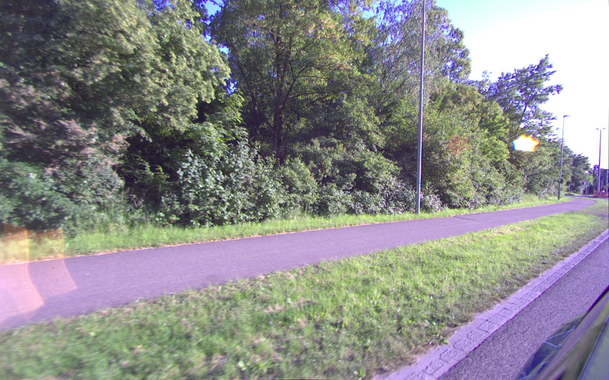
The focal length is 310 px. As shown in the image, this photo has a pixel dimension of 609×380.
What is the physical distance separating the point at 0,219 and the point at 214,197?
434cm

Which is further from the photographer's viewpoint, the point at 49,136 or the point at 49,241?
the point at 49,136

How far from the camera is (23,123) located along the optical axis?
7145 mm

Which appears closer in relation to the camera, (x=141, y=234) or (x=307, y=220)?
(x=141, y=234)

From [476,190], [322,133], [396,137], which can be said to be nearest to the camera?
[322,133]

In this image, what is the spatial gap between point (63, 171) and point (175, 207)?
2.64 meters

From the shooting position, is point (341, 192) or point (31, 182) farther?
point (341, 192)

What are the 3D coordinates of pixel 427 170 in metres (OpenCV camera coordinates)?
(6.64, -0.81, 16.52)

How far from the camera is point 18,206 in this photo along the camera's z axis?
6911 mm

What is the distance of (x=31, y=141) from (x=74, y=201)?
150 cm

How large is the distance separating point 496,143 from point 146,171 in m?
26.7

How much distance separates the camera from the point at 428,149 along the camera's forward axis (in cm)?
1690

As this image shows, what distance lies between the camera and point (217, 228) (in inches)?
332

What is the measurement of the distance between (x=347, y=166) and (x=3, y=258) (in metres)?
10.5

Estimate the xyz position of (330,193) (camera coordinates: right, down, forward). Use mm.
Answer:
(1149, 259, 11873)

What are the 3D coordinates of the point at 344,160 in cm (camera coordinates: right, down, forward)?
(190, -108, 1340)

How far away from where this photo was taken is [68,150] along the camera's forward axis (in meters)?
7.41

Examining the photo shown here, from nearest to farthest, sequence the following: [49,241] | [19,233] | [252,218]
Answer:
[49,241], [19,233], [252,218]

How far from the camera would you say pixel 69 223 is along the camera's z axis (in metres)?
6.87

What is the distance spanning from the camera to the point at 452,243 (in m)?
8.68

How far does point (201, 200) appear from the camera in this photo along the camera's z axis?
8754 mm

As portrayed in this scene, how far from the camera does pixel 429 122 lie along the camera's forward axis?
56.4 feet

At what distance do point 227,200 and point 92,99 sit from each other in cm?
421
